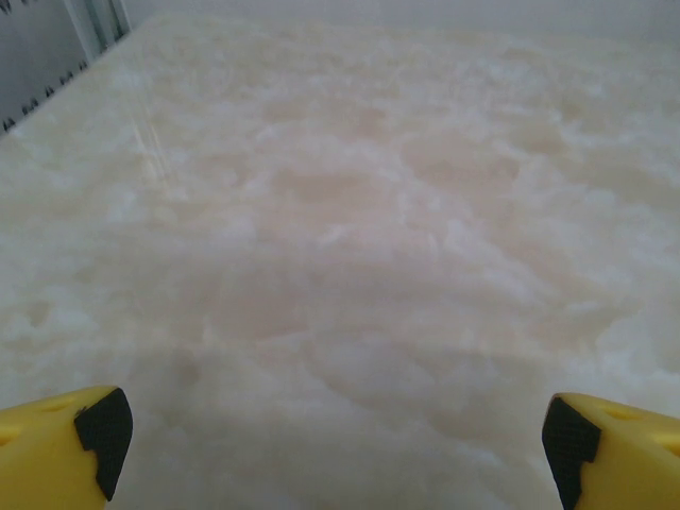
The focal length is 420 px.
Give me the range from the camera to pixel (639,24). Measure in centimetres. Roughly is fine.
39 centimetres
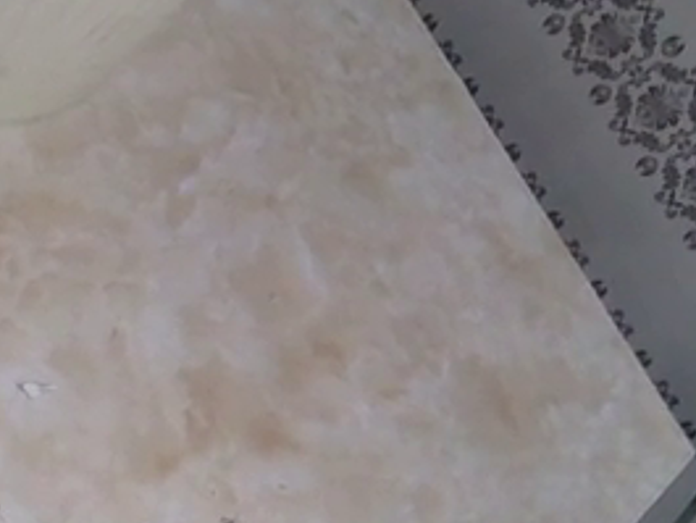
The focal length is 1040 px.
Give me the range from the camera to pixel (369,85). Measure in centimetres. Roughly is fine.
66 centimetres
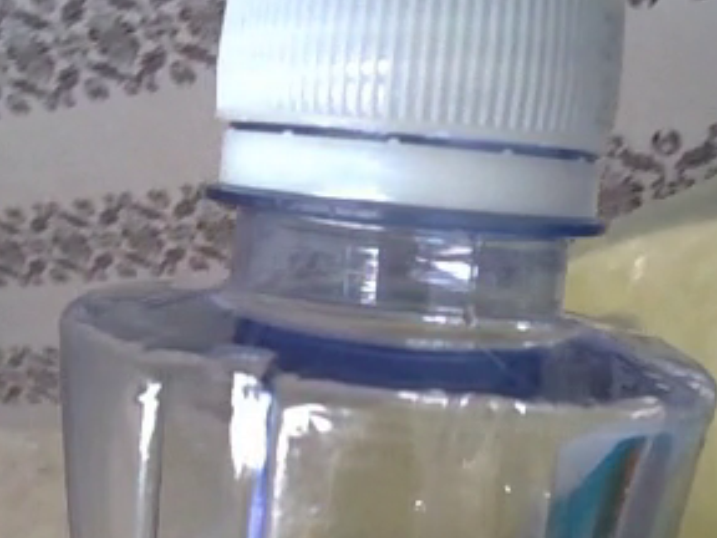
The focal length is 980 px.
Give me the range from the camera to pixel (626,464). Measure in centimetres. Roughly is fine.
7 centimetres
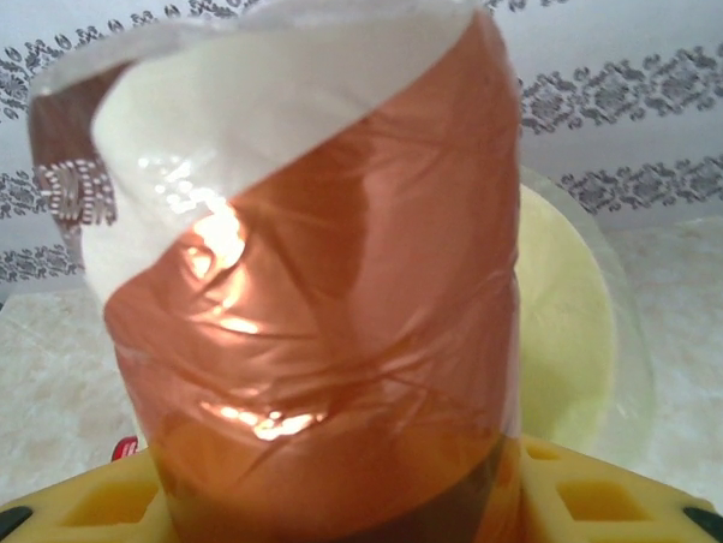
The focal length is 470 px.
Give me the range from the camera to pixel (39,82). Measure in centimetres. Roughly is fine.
49 centimetres
